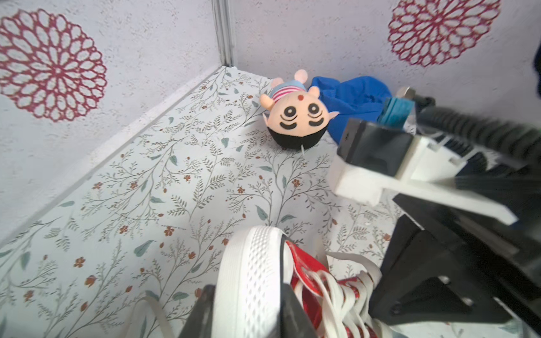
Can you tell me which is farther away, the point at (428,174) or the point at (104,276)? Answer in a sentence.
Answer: Between the point at (428,174) and the point at (104,276), the more distant from the lens is the point at (104,276).
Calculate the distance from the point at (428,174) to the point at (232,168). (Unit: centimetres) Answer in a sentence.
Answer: The segment joining the point at (428,174) and the point at (232,168) has a length of 35.3 centimeters.
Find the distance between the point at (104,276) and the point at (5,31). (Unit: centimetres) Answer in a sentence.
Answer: A string stretched from the point at (104,276) to the point at (5,31) would measure 36.8 centimeters.
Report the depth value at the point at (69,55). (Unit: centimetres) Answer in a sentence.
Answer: The picture puts the point at (69,55) at a depth of 35.8 centimeters.
